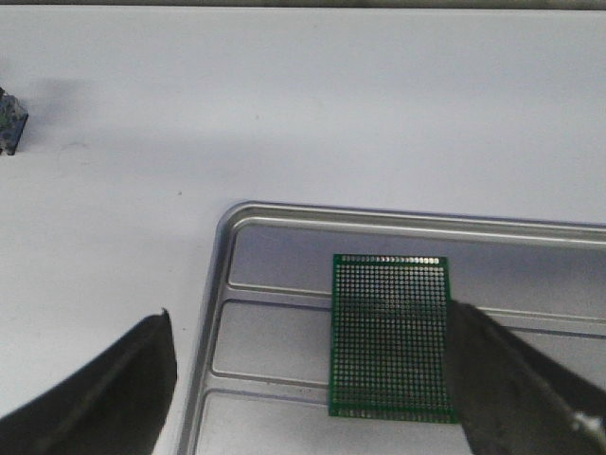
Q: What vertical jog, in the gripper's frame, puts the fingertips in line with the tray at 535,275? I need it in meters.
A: down 0.043
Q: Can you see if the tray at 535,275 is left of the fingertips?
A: nope
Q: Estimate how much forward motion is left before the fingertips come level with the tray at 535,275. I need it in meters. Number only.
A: 0.120
